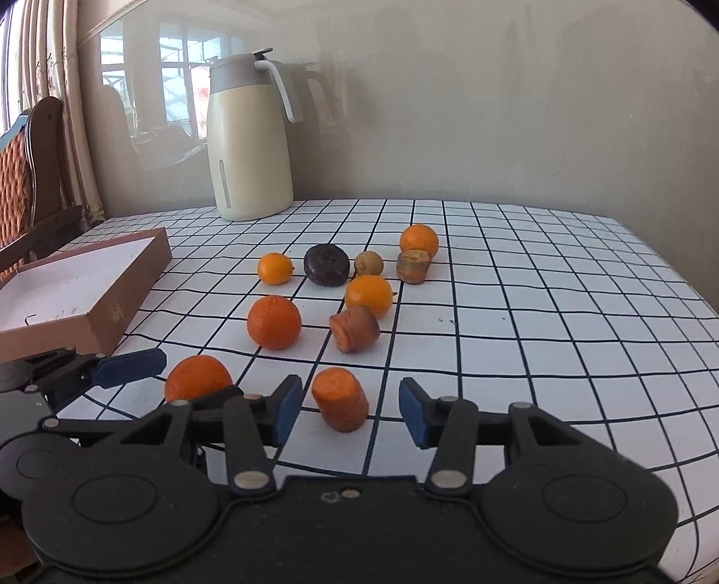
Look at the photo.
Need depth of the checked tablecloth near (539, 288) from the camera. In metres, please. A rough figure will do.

Approx. 0.28 metres

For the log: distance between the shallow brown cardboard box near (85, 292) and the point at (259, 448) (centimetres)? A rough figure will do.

Approx. 43 centimetres

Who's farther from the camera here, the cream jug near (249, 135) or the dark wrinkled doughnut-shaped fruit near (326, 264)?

The cream jug

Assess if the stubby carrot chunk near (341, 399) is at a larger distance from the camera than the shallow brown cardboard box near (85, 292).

No

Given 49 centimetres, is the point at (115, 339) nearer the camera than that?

Yes

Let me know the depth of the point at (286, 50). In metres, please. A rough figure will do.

Approx. 0.46 metres

